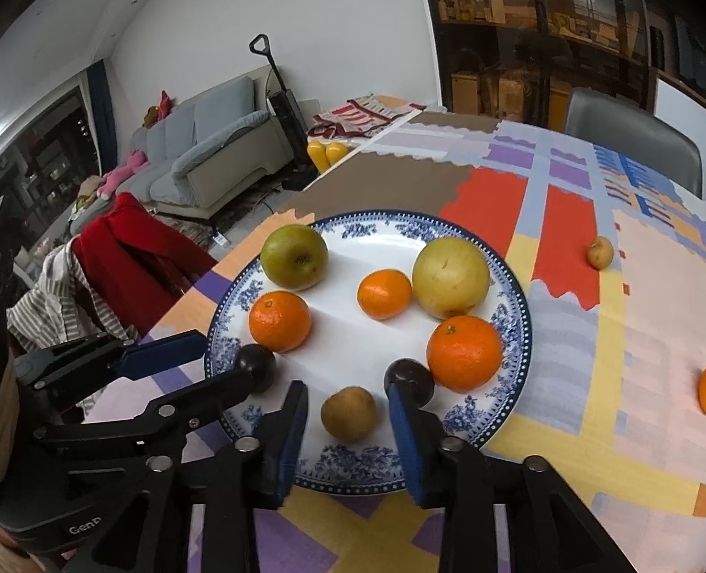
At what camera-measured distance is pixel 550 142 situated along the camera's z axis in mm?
364

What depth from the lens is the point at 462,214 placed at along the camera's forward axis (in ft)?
0.84

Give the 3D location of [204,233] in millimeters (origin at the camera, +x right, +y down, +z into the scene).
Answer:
(-1014, -376, 1820)

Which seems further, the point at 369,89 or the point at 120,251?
the point at 369,89

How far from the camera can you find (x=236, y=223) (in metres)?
1.80

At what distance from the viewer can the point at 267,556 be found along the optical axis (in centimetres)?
10.1

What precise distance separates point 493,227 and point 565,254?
7.0cm

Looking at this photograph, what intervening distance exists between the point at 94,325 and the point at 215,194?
57.82 inches

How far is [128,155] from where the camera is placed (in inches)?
113.73

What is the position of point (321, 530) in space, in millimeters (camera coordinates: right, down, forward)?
(-16, 122, 110)

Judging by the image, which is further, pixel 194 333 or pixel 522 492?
pixel 194 333

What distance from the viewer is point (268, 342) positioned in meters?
0.17

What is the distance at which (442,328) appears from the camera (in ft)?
0.47

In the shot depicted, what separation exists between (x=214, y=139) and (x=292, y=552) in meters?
1.81

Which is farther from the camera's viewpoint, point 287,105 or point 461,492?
point 287,105

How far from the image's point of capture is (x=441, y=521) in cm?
10.4

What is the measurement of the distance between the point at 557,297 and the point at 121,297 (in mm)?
541

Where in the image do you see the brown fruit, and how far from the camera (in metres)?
(349,413), 0.127 metres
